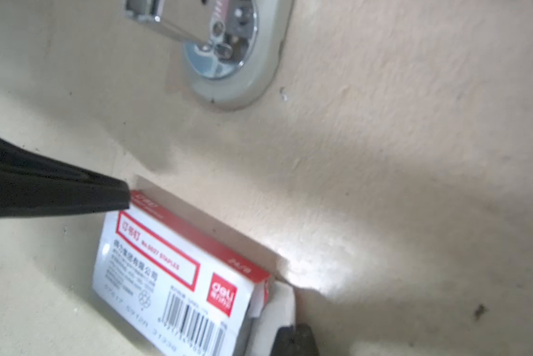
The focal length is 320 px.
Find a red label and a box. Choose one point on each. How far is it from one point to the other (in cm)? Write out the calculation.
Red label: pixel (221, 298), depth ≈ 9.8 cm
Box: pixel (174, 280), depth ≈ 10.6 cm
Offset in the image plane ≈ 1.8 cm
Depth offset = 10.6 − 9.8 = 0.8 cm
Distance = √(offset in the image plane² + depth offset²) = √(1.8² + 0.8²) = 2.0 cm
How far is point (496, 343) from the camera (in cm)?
7.6
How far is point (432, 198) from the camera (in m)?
0.082
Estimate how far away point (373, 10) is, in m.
0.087
